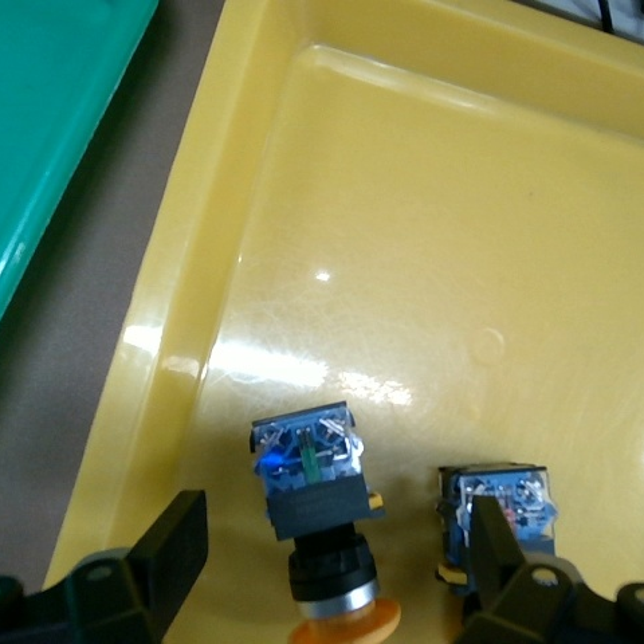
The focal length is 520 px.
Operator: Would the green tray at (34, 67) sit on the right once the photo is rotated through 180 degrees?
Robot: yes
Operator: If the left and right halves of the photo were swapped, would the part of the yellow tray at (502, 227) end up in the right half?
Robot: no
